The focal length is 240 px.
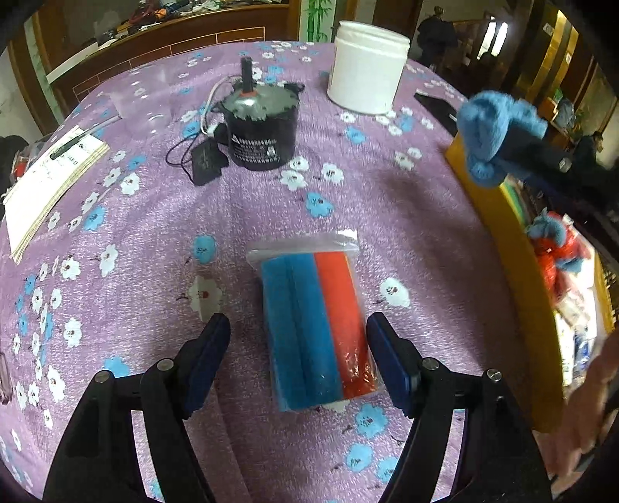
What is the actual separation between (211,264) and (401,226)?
13.6 centimetres

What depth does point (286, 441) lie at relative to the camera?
0.098 m

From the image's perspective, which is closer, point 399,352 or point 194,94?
point 399,352

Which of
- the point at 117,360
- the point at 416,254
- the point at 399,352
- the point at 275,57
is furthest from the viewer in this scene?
the point at 275,57

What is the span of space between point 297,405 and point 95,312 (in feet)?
0.488

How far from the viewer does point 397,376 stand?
7.1 cm

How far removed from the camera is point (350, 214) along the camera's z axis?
16.6 cm

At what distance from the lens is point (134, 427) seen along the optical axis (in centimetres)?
9.0

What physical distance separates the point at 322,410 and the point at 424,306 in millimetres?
90

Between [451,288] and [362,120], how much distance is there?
200mm

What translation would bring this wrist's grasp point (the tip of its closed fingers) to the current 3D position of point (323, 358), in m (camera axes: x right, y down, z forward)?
(0.011, 0.009, -0.037)

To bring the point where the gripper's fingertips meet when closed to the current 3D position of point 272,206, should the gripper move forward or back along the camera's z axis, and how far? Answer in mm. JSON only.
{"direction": "forward", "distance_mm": 35}

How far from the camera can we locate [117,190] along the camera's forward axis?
159mm

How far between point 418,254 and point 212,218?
147 mm

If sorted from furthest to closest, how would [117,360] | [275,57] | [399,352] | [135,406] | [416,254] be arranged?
[275,57]
[416,254]
[117,360]
[399,352]
[135,406]

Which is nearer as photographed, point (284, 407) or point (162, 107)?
point (284, 407)

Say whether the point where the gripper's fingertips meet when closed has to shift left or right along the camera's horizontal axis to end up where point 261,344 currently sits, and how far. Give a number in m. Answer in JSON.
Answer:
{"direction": "left", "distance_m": 0.019}

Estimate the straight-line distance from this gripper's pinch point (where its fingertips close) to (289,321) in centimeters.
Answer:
3.0

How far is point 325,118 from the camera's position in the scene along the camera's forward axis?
225mm

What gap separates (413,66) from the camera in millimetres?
392

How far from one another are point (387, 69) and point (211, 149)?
0.653ft

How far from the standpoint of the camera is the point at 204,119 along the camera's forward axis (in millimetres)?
191

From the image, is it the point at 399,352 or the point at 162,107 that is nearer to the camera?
the point at 399,352

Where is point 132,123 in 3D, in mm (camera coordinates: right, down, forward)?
(-180, -143, 186)

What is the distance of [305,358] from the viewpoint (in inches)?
3.67

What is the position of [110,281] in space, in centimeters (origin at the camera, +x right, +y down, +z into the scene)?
(-13.3, 2.0, 13.2)

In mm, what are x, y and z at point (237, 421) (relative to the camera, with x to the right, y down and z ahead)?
(-32, 90, 102)
